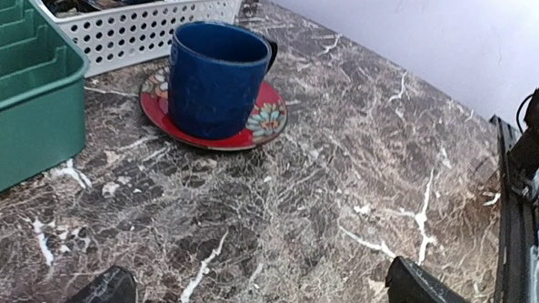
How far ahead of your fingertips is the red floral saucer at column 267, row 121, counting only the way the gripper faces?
Approximately 23.7 cm.
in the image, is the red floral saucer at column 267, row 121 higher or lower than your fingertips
Higher.
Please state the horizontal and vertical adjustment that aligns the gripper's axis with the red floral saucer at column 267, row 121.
Right: 1.0 cm, then down: 4.9 cm.
